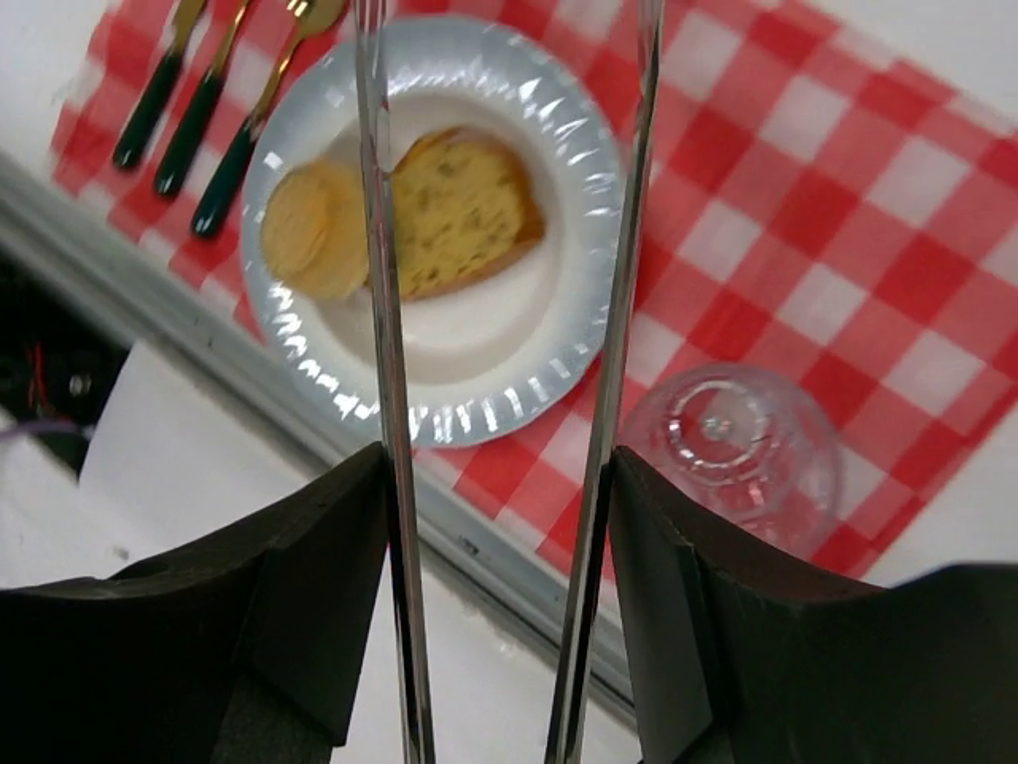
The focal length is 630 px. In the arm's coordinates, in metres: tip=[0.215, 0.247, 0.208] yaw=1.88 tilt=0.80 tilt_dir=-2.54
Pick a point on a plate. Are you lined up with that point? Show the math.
Plate: at (497, 349)
Where the gripper would land if it went straight down: (616, 378)
Offset right in the image: about -0.062 m
Offset up in the image: about 0.014 m
Image right, in the arm's axes = (cos(yaw), sin(yaw)) = (cos(1.88), sin(1.88)) = (-0.304, 0.953)
Image up, in the arm's axes = (-sin(yaw), cos(yaw)) = (-0.953, -0.304)
Move = offset right * image right + offset up * image up = -0.062 * (-0.304, 0.953) + 0.014 * (-0.953, -0.304) = (0.006, -0.063) m
New position = tip + move = (0.215, 0.247) + (0.006, -0.063) = (0.221, 0.184) m
Length of the move = sqrt(0.006^2 + (-0.063)^2) = 0.063 m
Lined up (within 0.02 m)? 0.063 >= 0.02, so no
